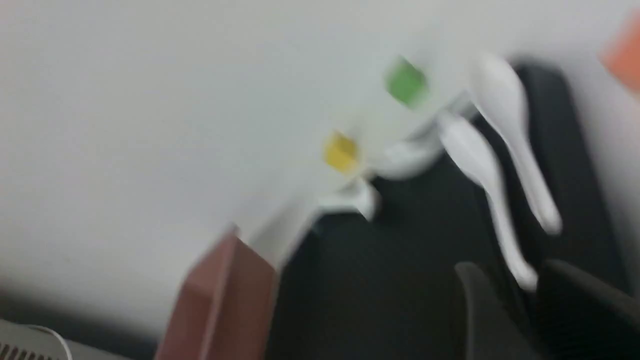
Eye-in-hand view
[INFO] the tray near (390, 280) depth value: 462 mm.
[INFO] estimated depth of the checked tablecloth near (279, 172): Not in view.
